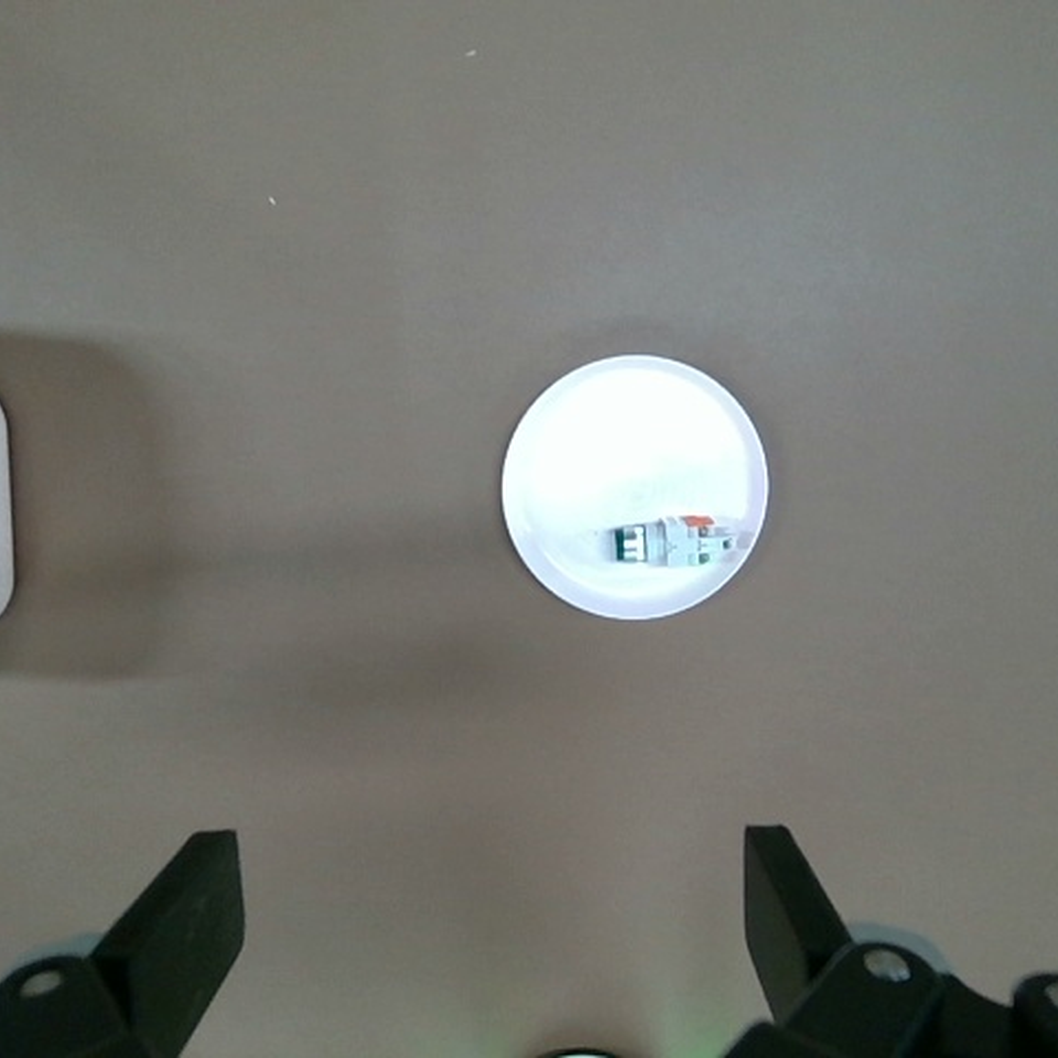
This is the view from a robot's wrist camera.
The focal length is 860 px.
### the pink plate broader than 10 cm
yes

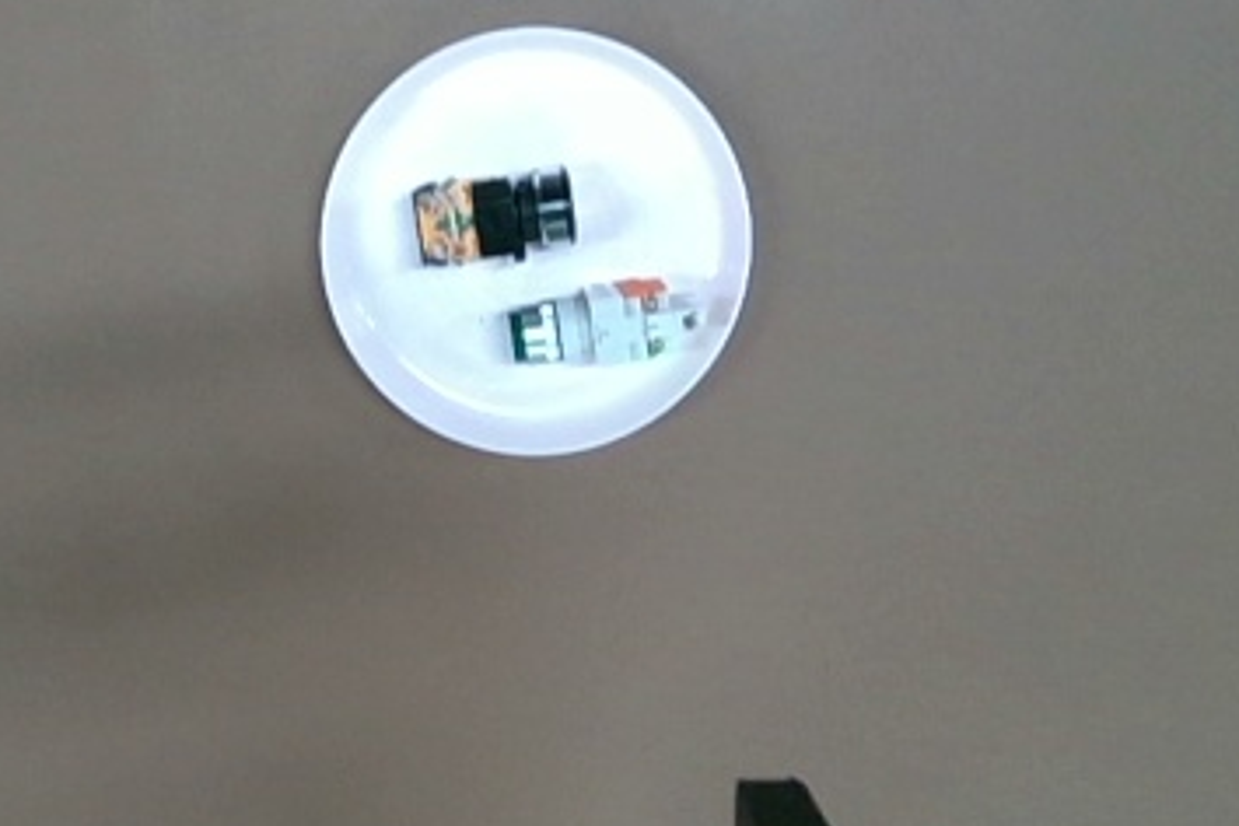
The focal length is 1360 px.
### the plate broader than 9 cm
yes

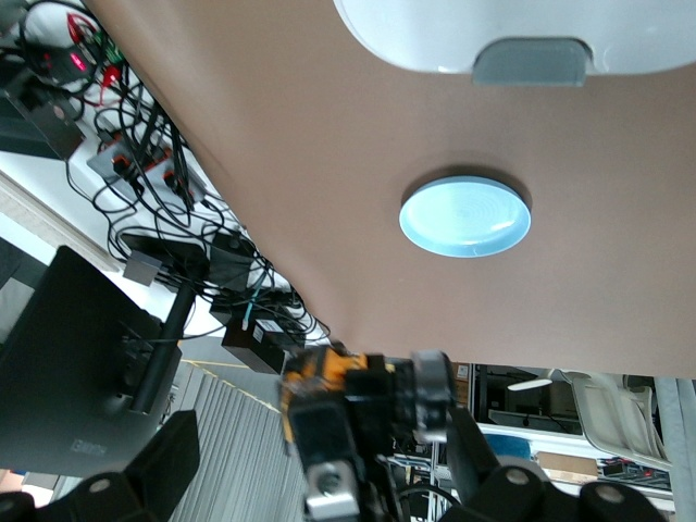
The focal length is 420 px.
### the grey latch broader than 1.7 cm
yes

